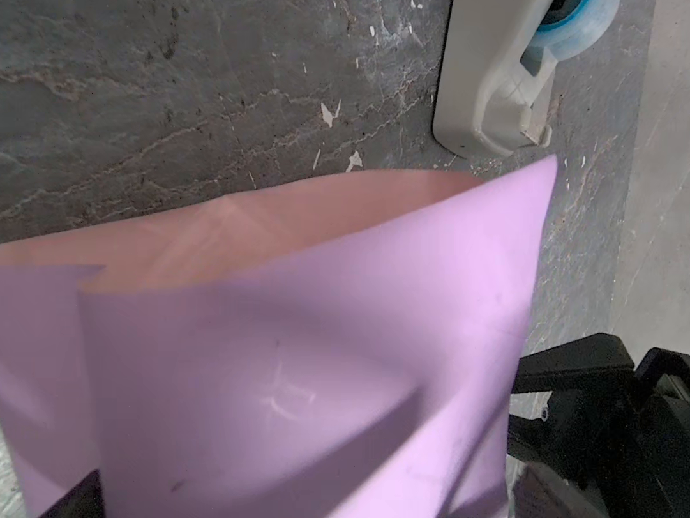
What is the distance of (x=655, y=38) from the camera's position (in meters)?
0.543

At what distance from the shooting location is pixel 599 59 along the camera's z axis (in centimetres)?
39.6

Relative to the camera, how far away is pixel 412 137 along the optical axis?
216 mm

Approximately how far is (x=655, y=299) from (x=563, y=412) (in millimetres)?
537

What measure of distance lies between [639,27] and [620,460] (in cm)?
46.7

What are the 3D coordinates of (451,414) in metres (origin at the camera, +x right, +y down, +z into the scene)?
(0.029, 0.040, 0.120)

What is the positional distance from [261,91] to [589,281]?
469 millimetres

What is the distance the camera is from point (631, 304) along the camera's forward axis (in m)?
0.634

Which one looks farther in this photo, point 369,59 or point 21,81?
point 369,59

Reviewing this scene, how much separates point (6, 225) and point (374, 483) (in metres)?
0.107

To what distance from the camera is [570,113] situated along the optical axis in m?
0.367

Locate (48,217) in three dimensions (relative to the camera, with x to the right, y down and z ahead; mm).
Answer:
(-79, -10, 108)

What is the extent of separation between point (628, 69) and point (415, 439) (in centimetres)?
50.9

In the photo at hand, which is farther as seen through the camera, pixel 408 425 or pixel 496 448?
pixel 496 448

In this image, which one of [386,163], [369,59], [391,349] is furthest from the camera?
[386,163]

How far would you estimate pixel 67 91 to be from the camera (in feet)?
0.350

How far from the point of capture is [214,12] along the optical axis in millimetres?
131

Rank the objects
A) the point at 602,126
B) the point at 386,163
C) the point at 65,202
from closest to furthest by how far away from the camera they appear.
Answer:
the point at 65,202 → the point at 386,163 → the point at 602,126

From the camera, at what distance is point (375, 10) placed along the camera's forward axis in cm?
18.2

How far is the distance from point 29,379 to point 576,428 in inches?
7.82

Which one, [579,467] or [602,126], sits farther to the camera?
[602,126]

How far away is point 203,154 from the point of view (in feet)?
0.449

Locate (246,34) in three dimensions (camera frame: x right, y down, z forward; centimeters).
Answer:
(-3.3, -7.0, 14.0)
